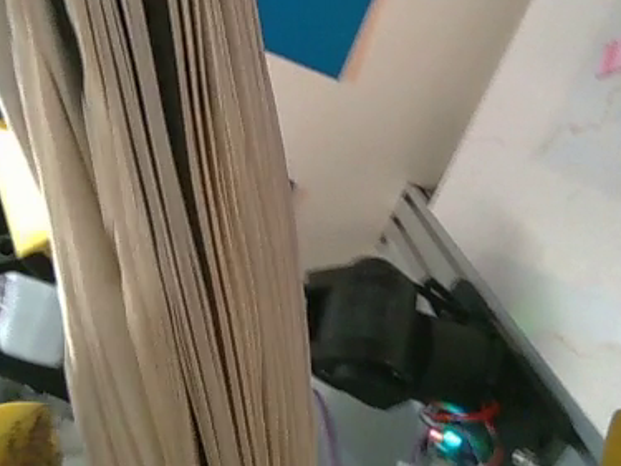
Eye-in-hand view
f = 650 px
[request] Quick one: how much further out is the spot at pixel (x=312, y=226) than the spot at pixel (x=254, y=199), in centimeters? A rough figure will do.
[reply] How much farther the spot at pixel (x=312, y=226) is than the spot at pixel (x=254, y=199) from the camera: 68 centimeters.
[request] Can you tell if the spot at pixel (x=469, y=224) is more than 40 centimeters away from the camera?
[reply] yep
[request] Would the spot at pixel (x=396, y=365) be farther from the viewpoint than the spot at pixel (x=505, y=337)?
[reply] nope
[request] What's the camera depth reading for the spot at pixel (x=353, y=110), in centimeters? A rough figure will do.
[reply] Along the camera's viewing axis, the spot at pixel (x=353, y=110) is 71 centimeters out.
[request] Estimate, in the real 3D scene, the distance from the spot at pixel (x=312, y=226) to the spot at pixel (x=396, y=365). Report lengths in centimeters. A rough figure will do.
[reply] Measured point to point, the spot at pixel (x=312, y=226) and the spot at pixel (x=396, y=365) are 38 centimeters apart.
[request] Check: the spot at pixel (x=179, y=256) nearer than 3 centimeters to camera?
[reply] nope
